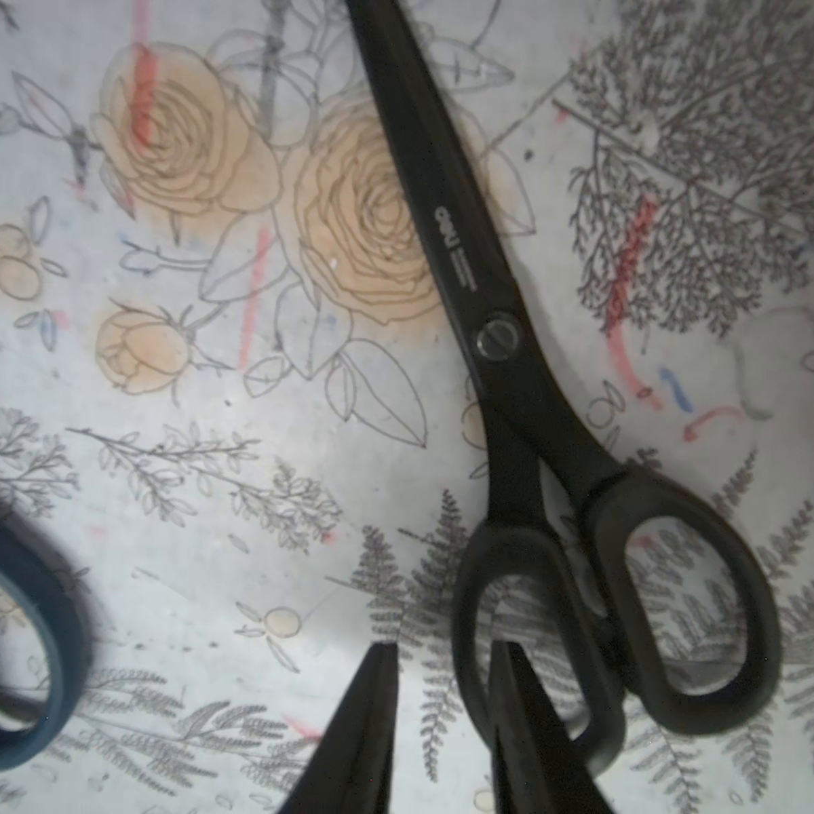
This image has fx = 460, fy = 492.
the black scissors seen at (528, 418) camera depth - 9cm
